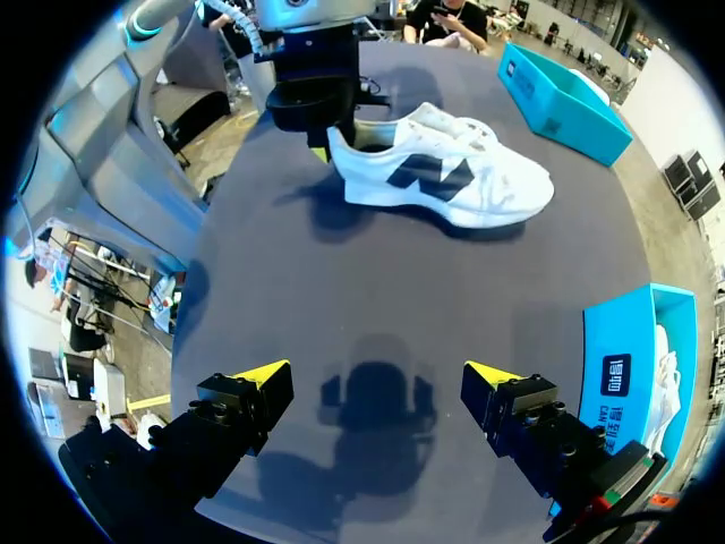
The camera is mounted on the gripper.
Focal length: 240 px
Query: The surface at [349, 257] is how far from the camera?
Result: 304 mm
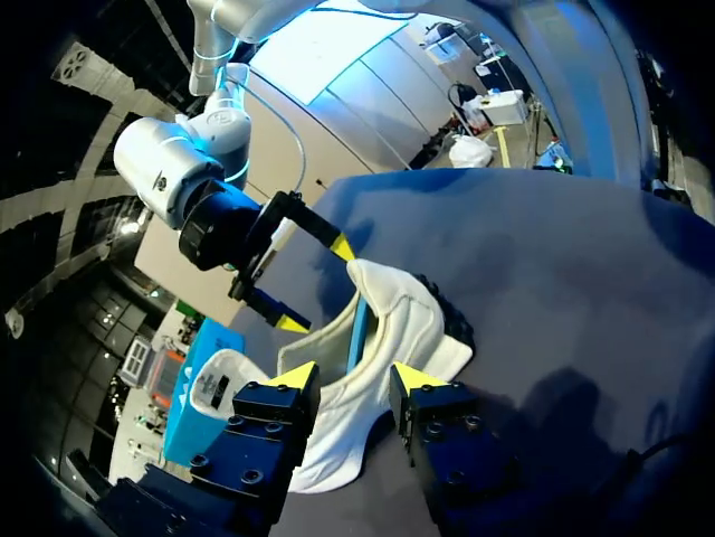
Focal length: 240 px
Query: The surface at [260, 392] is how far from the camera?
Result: 79 mm
